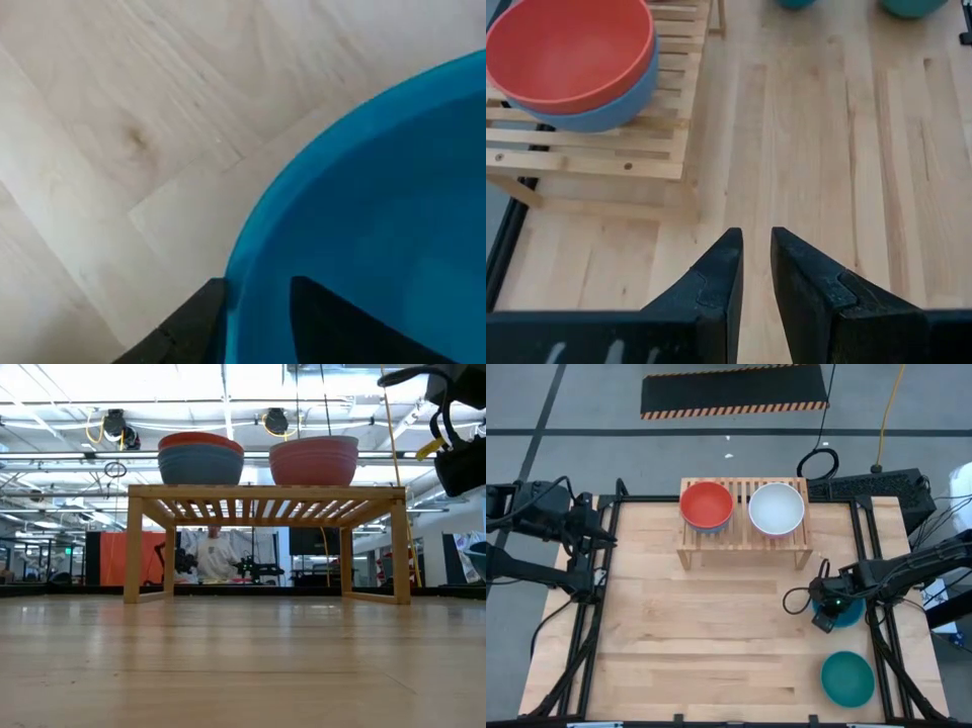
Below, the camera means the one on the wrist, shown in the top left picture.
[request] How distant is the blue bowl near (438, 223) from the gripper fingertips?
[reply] ~6.4 centimeters
